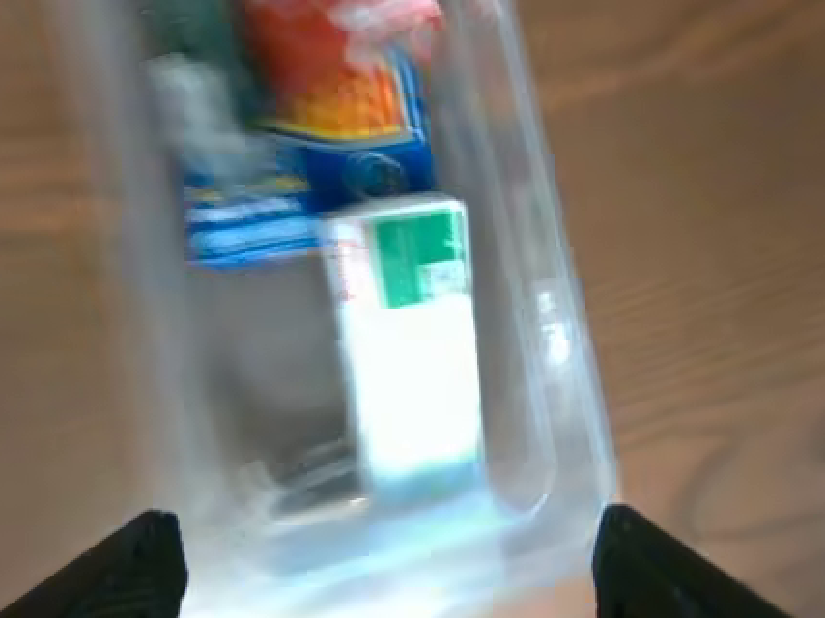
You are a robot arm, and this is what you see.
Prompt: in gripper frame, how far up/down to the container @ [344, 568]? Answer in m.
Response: 0.150 down

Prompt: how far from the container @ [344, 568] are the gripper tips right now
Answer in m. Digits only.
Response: 0.200

